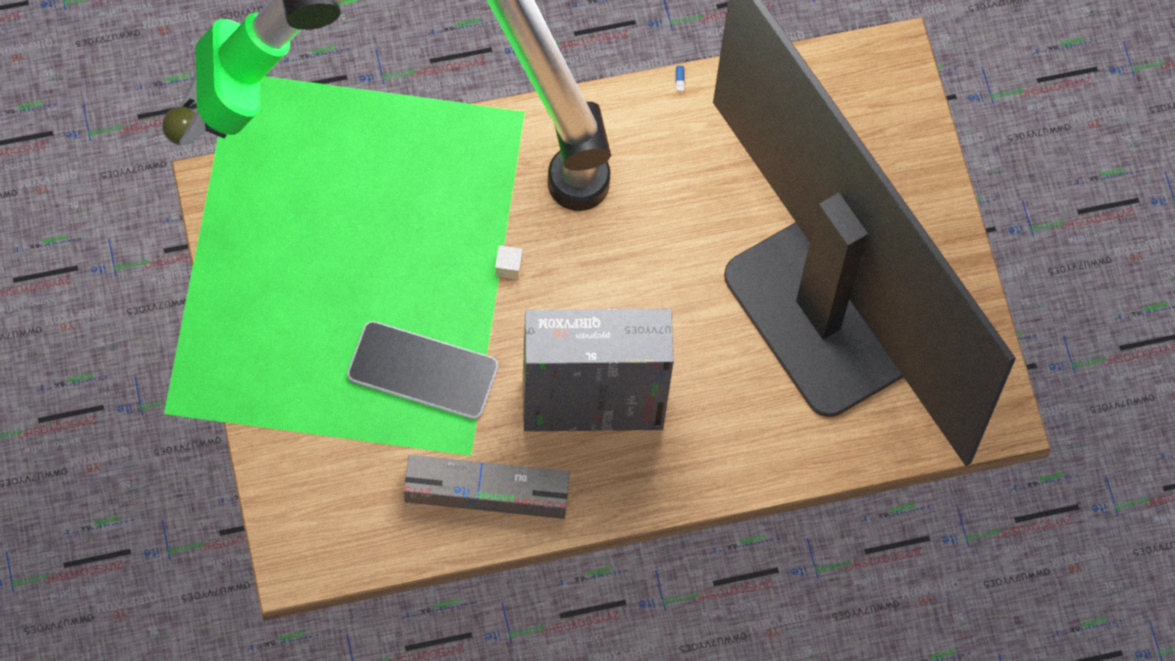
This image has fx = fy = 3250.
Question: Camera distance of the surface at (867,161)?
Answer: Approx. 3.29 m

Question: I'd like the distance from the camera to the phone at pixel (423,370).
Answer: Approx. 3.61 m

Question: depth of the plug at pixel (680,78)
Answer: Approx. 3.76 m

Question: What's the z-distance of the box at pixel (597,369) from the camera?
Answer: Approx. 3.43 m

